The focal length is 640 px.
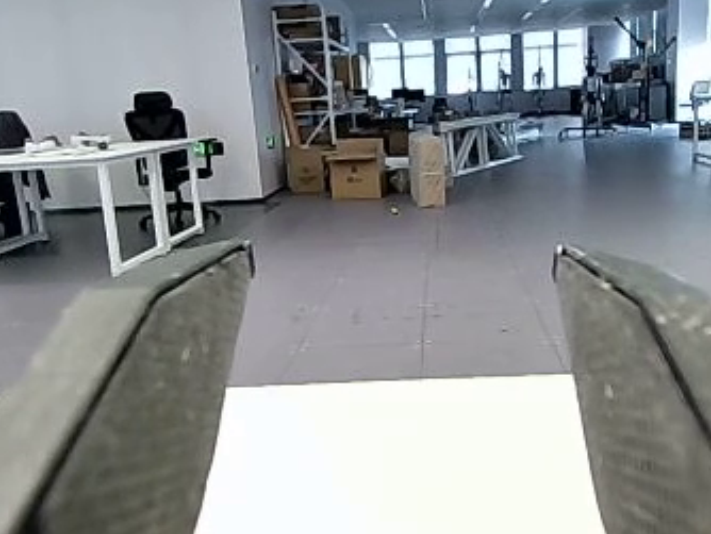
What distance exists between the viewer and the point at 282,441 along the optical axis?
1.407ft

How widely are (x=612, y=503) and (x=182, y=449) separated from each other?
0.169 ft

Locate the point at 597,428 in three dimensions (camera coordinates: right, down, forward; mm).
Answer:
(31, 21, 81)

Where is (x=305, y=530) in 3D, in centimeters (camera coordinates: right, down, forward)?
(-2.4, 13.4, 34.2)

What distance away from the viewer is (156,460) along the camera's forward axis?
7.2cm

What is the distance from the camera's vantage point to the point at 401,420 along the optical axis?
437 millimetres

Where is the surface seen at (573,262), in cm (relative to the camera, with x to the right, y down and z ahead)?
(3.1, -0.1, 8.9)

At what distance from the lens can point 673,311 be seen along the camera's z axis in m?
0.07

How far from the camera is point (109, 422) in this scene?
6.4cm

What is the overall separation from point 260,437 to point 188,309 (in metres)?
0.37

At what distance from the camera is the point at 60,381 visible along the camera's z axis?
6.4 centimetres

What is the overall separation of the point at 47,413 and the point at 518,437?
377 mm

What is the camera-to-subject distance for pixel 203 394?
3.34 inches

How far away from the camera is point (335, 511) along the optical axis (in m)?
0.35

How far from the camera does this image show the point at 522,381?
0.47 metres
